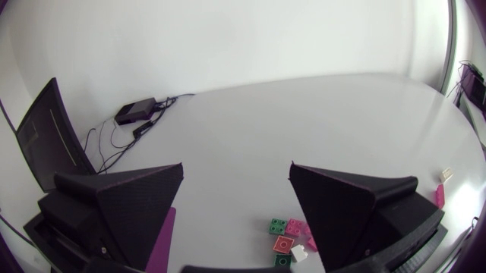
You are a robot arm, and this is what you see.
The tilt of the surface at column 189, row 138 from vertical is 90 deg.
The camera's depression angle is 44 deg.
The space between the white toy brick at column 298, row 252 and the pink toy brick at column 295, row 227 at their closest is 2.6 centimetres.
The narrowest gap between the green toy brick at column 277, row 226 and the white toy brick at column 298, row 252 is 4.0 centimetres.
